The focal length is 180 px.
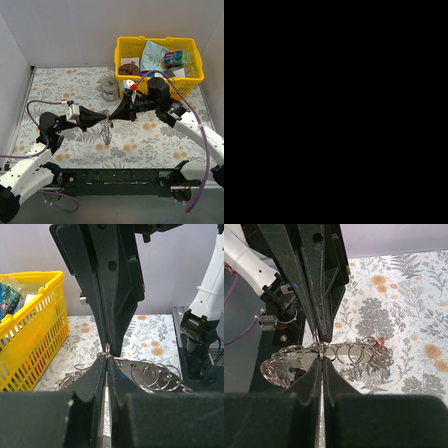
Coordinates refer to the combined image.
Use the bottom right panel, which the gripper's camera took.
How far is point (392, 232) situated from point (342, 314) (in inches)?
14.28

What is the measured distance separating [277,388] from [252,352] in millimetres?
141

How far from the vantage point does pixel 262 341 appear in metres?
0.531

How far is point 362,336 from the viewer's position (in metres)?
0.506

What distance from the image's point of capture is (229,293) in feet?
2.148

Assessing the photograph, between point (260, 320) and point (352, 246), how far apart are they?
0.439 m

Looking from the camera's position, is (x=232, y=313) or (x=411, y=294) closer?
(x=411, y=294)

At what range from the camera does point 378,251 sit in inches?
28.12

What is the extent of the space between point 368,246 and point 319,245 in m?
0.634

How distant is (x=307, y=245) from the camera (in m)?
0.140

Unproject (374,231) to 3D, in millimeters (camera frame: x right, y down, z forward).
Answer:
(134, -367, 651)

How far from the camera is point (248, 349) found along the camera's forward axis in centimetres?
52.6

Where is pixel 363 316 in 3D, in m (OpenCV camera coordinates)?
(0.079, -0.058, 0.541)

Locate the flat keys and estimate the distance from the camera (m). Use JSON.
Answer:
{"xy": [287, 364], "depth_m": 0.152}

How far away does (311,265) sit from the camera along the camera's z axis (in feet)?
0.463

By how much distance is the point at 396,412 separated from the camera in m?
0.032

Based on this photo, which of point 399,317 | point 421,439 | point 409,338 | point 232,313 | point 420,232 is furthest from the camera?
point 420,232

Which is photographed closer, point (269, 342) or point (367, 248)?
point (269, 342)
